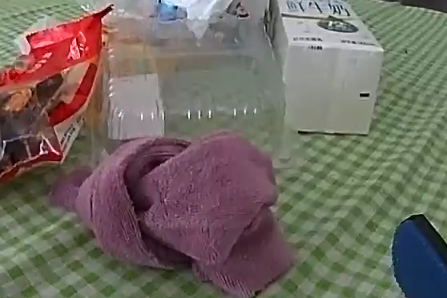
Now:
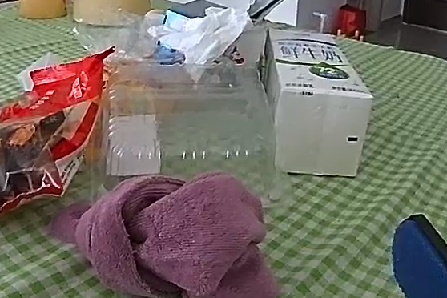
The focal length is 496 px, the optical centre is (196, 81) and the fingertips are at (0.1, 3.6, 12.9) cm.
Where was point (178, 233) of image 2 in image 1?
[185, 198]
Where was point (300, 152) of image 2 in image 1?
[309, 109]
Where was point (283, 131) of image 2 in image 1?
[292, 88]
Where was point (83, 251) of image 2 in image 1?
[85, 221]
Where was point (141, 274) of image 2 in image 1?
[147, 243]
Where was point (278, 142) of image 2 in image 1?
[287, 99]
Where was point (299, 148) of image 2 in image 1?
[308, 105]
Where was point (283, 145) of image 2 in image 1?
[293, 102]
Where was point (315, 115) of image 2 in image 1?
[324, 70]
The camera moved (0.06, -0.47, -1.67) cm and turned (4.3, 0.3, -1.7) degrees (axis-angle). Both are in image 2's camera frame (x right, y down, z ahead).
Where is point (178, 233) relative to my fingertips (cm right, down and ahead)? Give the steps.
Same point in image 1: (185, 198)
Lens distortion: small
Corrected for the turn = (185, 198) rotated by (-4.3, -0.3, 1.7) degrees = (178, 238)
Shift in y = 238 - 233 = 5 px, too small to triangulate
Estimated depth ≈ 22.5 cm
Right of the camera ≈ -0.9 cm
Down from the camera ≈ 7.2 cm
From the fingertips = (right, down, depth) - fingertips = (-0.9, 7.2, 22.5) - (0.1, 3.6, 12.9) = (-1.0, 3.6, 9.6) cm
Would the fingertips close on that exact spot? no
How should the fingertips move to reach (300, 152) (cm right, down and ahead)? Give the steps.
Same point in image 1: (309, 109)
Lens distortion: small
Corrected for the turn = (309, 109) rotated by (-4.3, -0.3, 1.7) degrees = (306, 150)
Shift in x = 306 - 300 = 6 px, too small to triangulate
Estimated depth ≈ 37.8 cm
Right of the camera ≈ 8.0 cm
Down from the camera ≈ 5.6 cm
From the fingertips = (right, down, depth) - fingertips = (8.0, 5.6, 37.8) - (0.1, 3.6, 12.9) = (7.9, 2.0, 24.9) cm
Would the fingertips close on that exact spot? no
